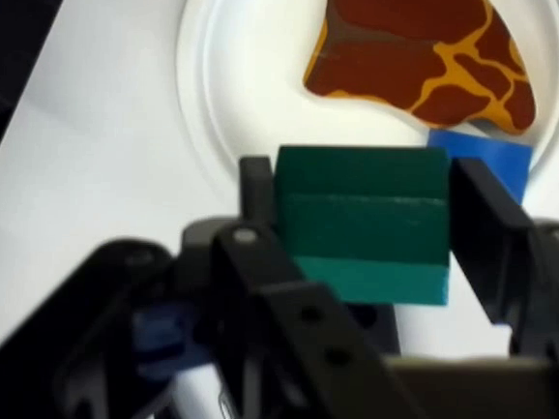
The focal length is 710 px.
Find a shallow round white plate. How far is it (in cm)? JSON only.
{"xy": [254, 53], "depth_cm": 26.9}
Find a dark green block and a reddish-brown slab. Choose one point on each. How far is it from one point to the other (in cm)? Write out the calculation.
Dark green block: at (364, 231), depth ≈ 16.6 cm
Reddish-brown slab: at (408, 22), depth ≈ 24.5 cm
Offset in the image plane ≈ 6.7 cm
Depth offset = 24.5 − 16.6 = 7.9 cm
Total distance = √(offset in the image plane² + depth offset²) = √(6.7² + 7.9²) = 10.4 cm
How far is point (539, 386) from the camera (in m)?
0.09
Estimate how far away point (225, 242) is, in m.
0.12
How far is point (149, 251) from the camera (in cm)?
11.9
